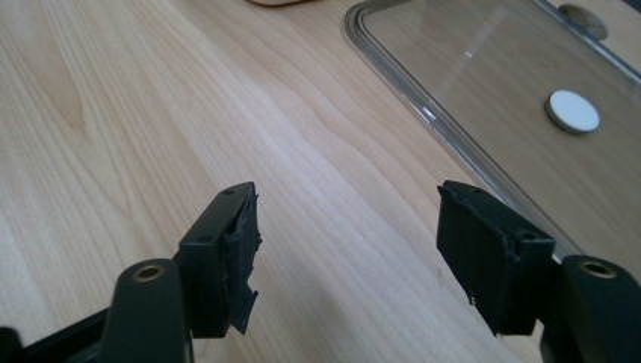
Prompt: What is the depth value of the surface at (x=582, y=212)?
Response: The surface at (x=582, y=212) appears at a camera distance of 192 mm.

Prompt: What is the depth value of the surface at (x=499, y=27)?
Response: The surface at (x=499, y=27) appears at a camera distance of 267 mm.

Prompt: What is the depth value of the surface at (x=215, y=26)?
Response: The surface at (x=215, y=26) appears at a camera distance of 206 mm.

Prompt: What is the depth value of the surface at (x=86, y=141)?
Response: The surface at (x=86, y=141) appears at a camera distance of 155 mm.

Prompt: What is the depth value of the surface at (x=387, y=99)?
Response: The surface at (x=387, y=99) appears at a camera distance of 205 mm.

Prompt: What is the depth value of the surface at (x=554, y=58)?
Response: The surface at (x=554, y=58) appears at a camera distance of 261 mm.

